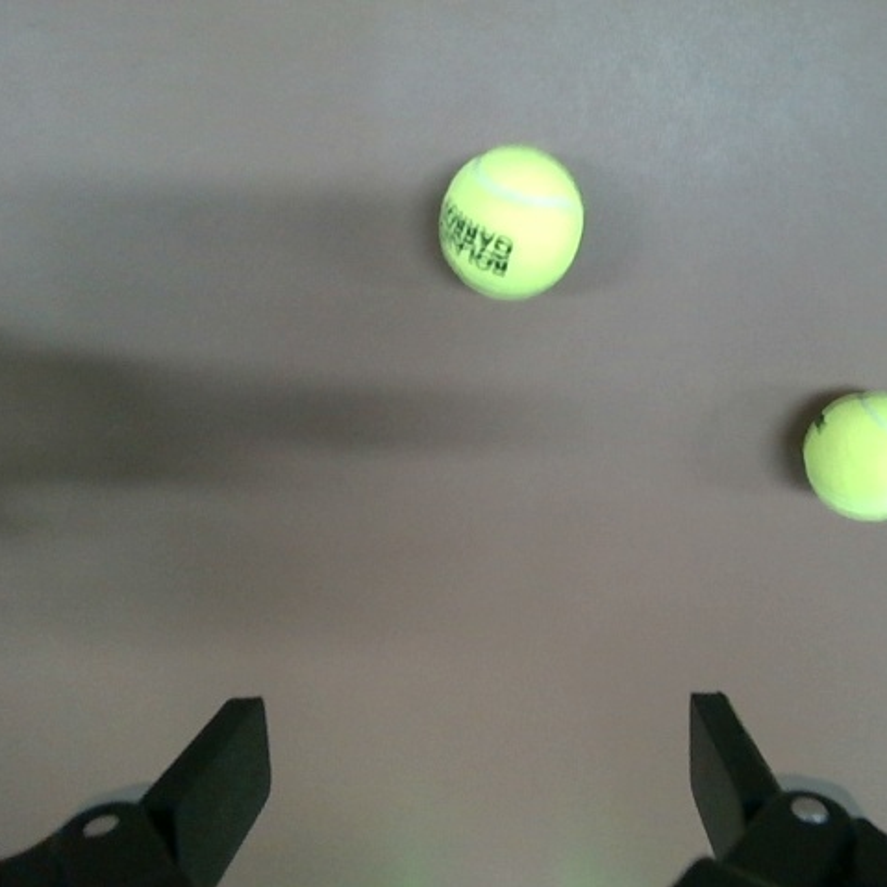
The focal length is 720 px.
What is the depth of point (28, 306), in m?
0.382
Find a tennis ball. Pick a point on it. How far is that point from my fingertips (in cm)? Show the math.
Where the fingertips would meet: at (479, 708), depth ≈ 16.4 cm
Tennis ball: at (512, 213), depth ≈ 31.3 cm
Ahead = object depth - fingertip depth = 31.3 - 16.4 = 14.9 cm
Right of the fingertips ≈ 0.4 cm
Down from the fingertips ≈ -16.2 cm
Straight-line distance = √(ahead² + right² + down²) = √(14.9² + 0.4² + (-16.2)²) = 22.0 cm
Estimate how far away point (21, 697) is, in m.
0.480
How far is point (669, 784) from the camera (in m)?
0.524
